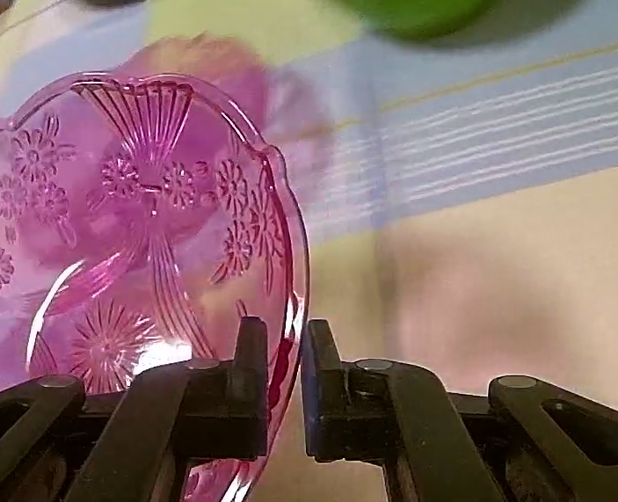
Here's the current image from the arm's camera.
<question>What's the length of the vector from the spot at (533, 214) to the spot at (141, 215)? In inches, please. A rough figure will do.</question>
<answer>roughly 7 inches</answer>
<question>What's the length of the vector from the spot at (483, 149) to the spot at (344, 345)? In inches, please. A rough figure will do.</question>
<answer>roughly 5 inches</answer>
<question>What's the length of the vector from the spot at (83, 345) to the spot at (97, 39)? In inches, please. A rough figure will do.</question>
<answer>roughly 16 inches</answer>
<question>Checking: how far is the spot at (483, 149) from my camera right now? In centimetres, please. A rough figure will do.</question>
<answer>roughly 32 centimetres</answer>
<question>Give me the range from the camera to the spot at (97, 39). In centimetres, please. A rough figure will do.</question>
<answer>roughly 54 centimetres</answer>
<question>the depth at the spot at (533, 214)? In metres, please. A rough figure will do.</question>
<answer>roughly 0.29 metres</answer>
